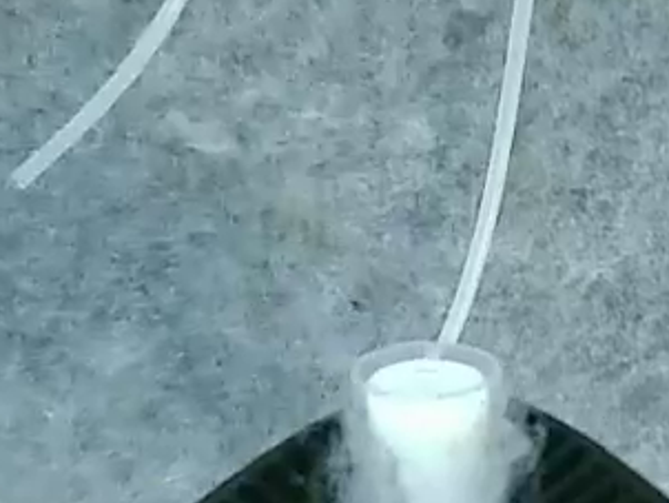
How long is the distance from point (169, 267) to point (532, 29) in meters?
0.08

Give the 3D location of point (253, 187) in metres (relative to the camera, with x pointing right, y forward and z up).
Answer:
(-0.014, 0.182, 0.011)

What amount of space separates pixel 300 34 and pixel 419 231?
0.04m

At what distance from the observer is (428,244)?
177 mm

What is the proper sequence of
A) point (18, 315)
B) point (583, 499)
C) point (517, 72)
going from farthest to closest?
point (18, 315)
point (517, 72)
point (583, 499)

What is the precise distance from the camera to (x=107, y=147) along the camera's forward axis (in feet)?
0.61

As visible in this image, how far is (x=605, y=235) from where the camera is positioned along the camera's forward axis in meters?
0.17

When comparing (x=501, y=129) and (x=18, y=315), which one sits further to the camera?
(x=18, y=315)

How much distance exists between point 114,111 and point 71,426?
0.196 feet

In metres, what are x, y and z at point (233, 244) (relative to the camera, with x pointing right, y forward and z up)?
(-0.018, 0.184, 0.001)

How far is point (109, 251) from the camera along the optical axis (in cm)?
18.9

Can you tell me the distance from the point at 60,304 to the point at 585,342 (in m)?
0.10

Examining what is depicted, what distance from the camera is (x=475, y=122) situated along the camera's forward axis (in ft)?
0.57

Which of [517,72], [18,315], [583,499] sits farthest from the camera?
[18,315]

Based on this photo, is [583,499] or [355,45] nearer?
[583,499]

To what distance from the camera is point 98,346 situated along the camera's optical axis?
0.19m

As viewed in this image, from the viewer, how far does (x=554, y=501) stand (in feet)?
0.36

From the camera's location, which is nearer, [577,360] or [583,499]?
[583,499]

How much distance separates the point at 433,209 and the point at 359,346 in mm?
28

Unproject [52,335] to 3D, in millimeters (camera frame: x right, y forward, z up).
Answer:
(-53, 193, -16)

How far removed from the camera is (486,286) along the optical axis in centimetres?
17.6

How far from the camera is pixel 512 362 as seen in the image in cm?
17.7

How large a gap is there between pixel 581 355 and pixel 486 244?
0.03m
